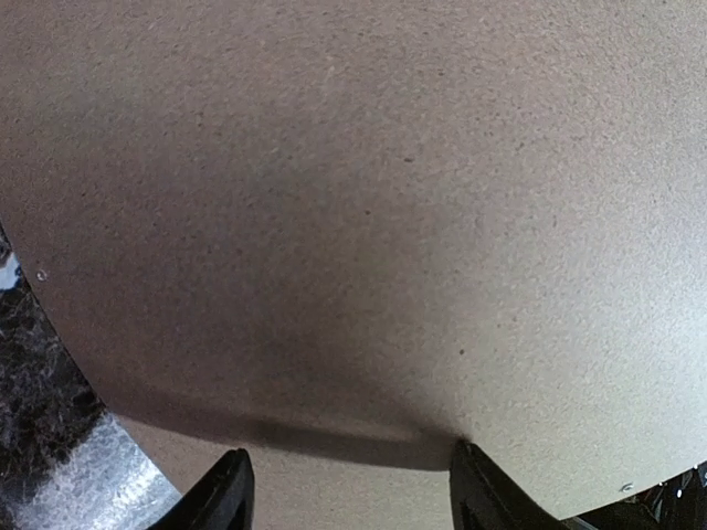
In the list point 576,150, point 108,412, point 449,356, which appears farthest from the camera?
point 108,412

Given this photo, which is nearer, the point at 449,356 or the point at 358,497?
the point at 449,356

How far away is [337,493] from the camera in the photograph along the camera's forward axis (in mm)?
106

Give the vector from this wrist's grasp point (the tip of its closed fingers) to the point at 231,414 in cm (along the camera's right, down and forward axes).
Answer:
(-3.3, -1.4, 0.2)

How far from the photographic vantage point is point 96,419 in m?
0.101

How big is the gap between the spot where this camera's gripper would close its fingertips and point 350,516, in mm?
38

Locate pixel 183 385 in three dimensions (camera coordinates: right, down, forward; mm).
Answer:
(-42, 31, 91)

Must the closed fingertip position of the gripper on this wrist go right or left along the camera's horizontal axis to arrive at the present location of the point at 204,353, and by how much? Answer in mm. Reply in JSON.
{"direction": "left", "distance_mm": 37}

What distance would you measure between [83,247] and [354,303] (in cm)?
6.7

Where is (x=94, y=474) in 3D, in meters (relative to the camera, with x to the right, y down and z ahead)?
(-0.086, 0.071, 0.097)

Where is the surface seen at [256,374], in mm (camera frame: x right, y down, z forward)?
(-22, 27, 90)

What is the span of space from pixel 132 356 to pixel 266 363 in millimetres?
37

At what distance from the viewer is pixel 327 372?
89 millimetres

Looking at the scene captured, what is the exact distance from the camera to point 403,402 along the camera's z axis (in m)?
0.090

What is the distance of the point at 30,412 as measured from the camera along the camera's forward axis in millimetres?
85

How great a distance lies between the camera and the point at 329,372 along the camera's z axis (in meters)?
0.089

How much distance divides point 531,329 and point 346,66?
0.070 meters

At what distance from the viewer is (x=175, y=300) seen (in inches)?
3.27

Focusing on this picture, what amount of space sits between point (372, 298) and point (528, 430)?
0.062 metres

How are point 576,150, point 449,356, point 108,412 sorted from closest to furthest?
1. point 576,150
2. point 449,356
3. point 108,412

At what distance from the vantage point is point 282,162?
7.0cm

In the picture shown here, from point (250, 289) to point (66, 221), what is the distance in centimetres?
5.0

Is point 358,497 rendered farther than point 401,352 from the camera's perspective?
Yes

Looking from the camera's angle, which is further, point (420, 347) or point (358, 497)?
point (358, 497)

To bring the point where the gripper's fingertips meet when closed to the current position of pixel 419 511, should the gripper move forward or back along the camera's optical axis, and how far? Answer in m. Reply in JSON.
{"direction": "forward", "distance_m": 0.019}

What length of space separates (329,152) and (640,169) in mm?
68

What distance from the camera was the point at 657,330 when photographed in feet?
0.259
